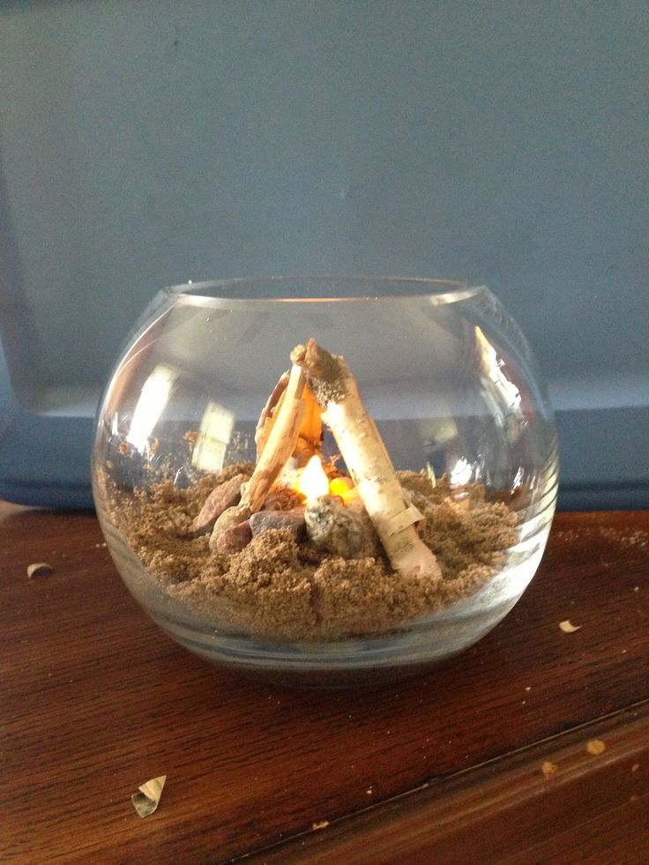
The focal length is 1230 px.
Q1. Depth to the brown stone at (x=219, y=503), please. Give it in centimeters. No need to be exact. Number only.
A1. 41

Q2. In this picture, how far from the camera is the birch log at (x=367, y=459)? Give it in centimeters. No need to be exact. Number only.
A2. 38

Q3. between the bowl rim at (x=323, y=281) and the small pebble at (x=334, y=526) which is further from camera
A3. bowl rim

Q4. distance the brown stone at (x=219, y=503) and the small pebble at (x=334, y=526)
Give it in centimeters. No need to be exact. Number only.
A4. 5

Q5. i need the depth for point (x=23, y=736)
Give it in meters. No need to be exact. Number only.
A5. 0.36

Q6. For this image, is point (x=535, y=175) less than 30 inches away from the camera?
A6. yes

